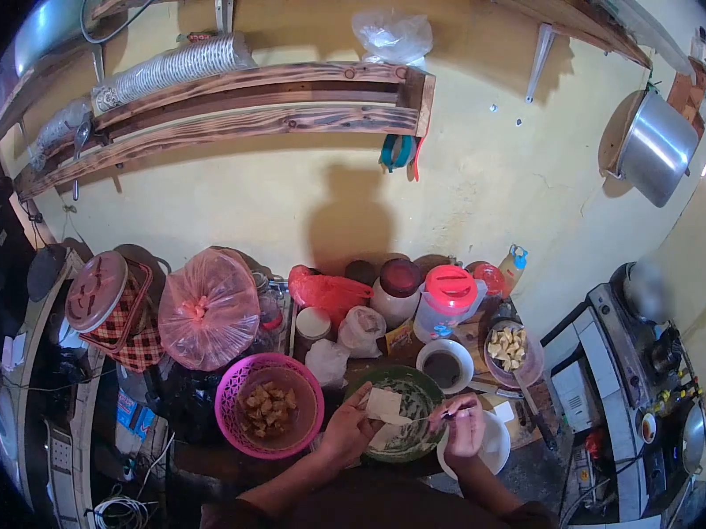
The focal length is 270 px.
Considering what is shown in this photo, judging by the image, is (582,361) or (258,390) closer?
(258,390)

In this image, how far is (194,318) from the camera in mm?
554

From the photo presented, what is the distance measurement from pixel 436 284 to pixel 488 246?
0.31 m

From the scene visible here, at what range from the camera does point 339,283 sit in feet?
2.23

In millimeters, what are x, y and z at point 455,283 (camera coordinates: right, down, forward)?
(241, 47, 608)

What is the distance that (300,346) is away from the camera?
2.346 feet

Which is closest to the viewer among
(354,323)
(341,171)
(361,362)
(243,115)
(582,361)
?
(243,115)

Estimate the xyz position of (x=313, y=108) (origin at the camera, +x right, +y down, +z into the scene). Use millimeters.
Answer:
(-50, -190, 291)

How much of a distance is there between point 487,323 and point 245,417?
780 mm

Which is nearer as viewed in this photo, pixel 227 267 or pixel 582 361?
pixel 227 267

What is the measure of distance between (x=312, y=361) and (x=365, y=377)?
6.71 inches

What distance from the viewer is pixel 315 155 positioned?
0.54 metres

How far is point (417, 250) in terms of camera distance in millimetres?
771

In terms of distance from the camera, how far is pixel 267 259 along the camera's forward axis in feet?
2.62

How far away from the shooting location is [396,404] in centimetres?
39.9

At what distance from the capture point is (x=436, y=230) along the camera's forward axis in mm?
719

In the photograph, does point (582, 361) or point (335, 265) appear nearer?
point (335, 265)

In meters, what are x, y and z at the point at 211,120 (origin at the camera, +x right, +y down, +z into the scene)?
(-0.189, -0.186, 0.285)

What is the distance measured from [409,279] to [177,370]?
2.187 feet

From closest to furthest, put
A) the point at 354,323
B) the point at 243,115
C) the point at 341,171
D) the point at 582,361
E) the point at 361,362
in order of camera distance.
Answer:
1. the point at 243,115
2. the point at 341,171
3. the point at 354,323
4. the point at 361,362
5. the point at 582,361

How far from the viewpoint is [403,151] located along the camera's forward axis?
0.47 metres

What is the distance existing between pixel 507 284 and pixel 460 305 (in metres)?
0.33

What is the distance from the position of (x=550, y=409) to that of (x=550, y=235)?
0.59 m
